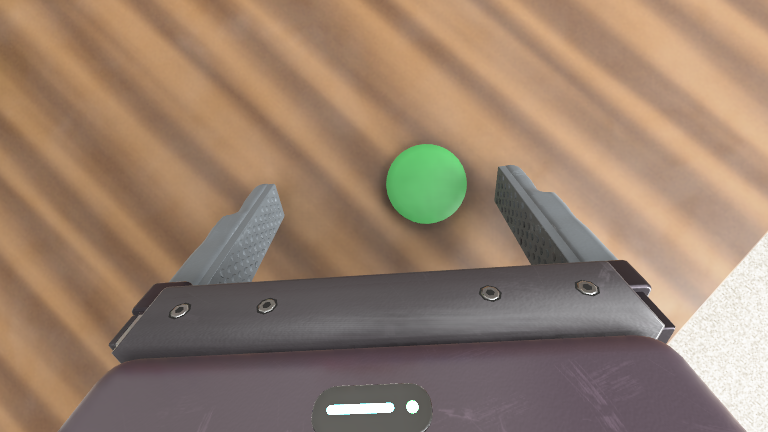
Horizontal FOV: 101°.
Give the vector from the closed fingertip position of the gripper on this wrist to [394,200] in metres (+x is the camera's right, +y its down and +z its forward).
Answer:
(0.005, 0.004, 0.010)

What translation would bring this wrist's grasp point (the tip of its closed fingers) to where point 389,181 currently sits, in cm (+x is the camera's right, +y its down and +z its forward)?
(0.2, -0.7, 1.1)

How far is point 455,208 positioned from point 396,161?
4.1cm

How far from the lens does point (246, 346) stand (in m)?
0.064

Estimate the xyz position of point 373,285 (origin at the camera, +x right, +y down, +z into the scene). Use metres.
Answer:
(-0.002, 0.016, 0.075)

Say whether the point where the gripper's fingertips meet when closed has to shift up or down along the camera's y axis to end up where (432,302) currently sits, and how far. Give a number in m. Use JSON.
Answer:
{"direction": "down", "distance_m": 0.031}

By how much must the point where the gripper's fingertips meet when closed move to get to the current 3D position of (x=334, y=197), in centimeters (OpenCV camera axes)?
(-3.0, 0.2, 2.0)

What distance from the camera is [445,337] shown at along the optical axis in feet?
0.203

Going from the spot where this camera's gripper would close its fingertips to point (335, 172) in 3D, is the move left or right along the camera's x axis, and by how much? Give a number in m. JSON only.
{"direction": "left", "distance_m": 0.029}

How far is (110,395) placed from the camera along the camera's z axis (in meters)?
0.057

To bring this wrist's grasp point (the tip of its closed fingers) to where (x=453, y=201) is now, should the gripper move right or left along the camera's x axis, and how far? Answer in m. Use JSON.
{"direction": "right", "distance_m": 0.036}

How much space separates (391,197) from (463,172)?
0.041 metres

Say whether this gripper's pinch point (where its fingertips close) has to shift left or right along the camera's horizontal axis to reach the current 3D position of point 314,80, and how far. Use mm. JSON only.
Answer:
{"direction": "left", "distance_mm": 42}

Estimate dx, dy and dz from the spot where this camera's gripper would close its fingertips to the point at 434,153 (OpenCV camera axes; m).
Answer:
(0.026, -0.022, 0.009)

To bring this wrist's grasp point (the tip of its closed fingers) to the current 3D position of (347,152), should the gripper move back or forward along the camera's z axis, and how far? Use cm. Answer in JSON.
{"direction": "forward", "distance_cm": 2.0}

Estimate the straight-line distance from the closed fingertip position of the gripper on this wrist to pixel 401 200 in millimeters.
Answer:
13

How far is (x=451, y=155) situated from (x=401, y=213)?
42mm

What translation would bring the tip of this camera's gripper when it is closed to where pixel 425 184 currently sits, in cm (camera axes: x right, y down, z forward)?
(2.1, -0.5, 0.9)

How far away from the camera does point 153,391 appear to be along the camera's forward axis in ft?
0.186

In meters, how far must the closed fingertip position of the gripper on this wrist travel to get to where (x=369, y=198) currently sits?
0.021
